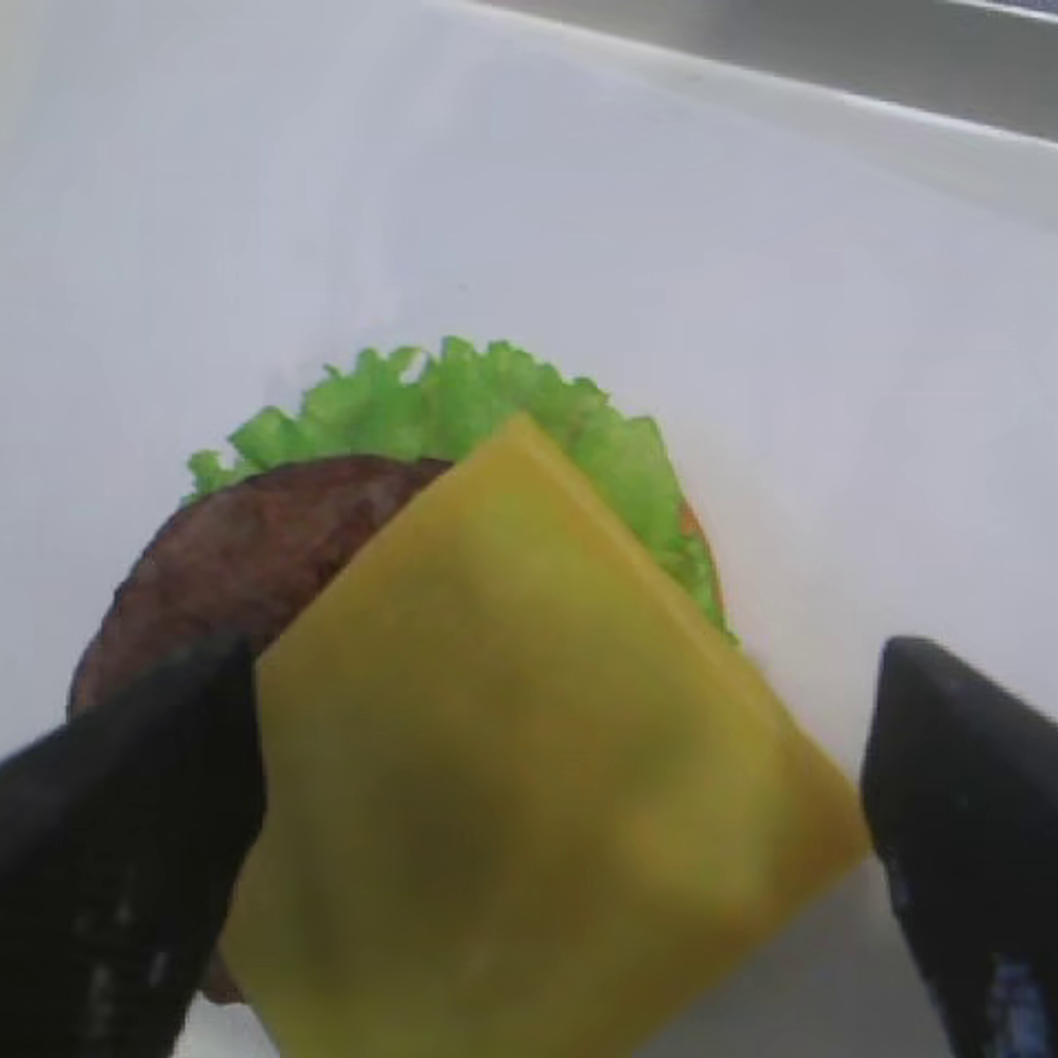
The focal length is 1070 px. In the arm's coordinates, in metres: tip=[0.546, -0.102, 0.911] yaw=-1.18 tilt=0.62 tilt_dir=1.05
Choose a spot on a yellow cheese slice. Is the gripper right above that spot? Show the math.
Yellow cheese slice: pixel (549, 805)
Where the gripper would land: (667, 690)
Gap right in the picture ≈ -0.017 m
Gap up in the picture ≈ -0.017 m
Picture right, in the arm's axes = (cos(yaw), sin(yaw)) = (cos(-1.18), sin(-1.18)) = (0.381, -0.925)
Picture up, in the arm's axes = (-sin(yaw), cos(yaw)) = (0.925, 0.381)
Move = gap right × picture right + gap up × picture up = -0.017 × (0.381, -0.925) + (-0.017) × (0.925, 0.381) = (-0.022, 0.009) m
New position = tip + move = (0.546, -0.102) + (-0.022, 0.009) = (0.524, -0.093) m
Length of the move = √((-0.022)² + 0.009²) = 0.024 m
Lined up (within 0.02 m)? 0.024 ≥ 0.02, so no
